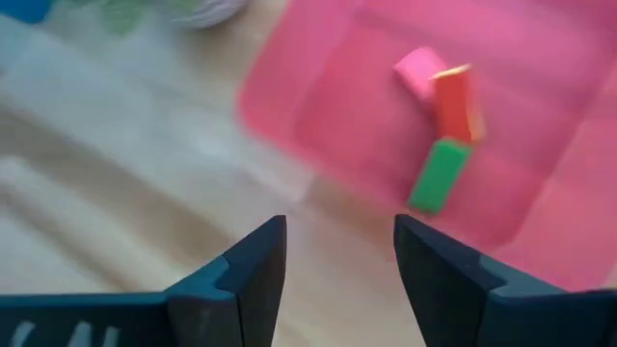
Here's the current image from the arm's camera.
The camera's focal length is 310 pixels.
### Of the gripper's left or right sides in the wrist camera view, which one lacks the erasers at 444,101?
left

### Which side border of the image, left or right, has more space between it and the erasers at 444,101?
left

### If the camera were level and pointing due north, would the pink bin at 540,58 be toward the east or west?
east

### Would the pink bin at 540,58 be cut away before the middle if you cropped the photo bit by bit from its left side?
no

